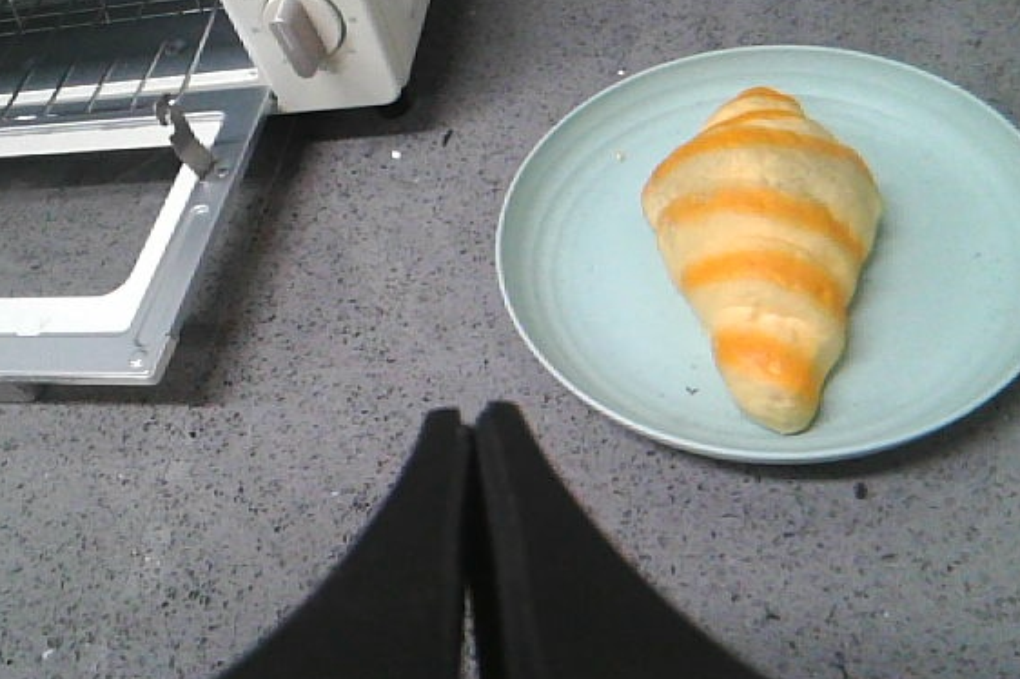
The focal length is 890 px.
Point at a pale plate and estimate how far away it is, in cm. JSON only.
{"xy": [953, 309], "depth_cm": 31.1}
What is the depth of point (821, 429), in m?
0.29
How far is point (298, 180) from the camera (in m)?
0.45
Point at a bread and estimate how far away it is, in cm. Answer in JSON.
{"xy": [763, 206], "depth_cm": 30.7}
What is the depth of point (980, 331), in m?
0.30
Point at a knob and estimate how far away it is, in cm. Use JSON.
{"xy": [307, 28], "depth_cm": 38.9}
